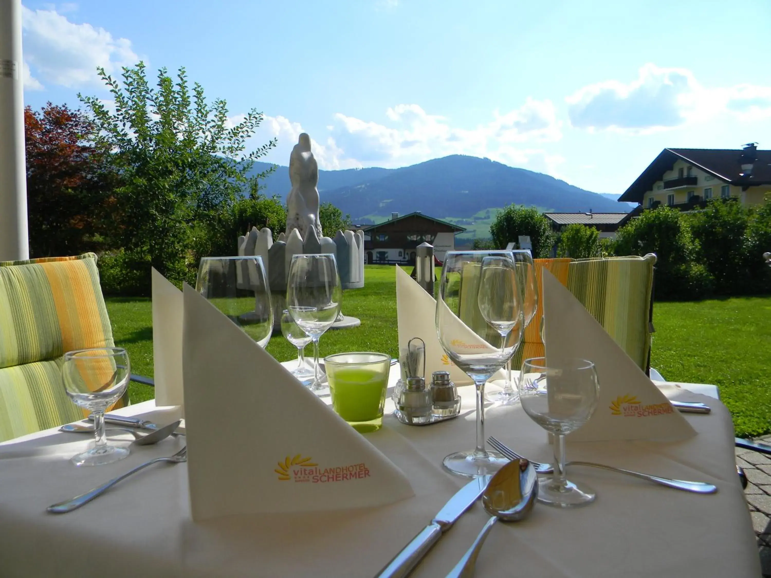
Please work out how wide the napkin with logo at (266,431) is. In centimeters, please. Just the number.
21.8
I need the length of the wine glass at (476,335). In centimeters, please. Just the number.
24.3
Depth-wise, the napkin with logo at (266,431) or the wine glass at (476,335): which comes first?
napkin with logo
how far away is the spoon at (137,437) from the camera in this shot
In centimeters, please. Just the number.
85.8
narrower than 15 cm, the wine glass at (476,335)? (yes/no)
Yes.
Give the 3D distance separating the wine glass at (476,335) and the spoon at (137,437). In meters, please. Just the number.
0.422
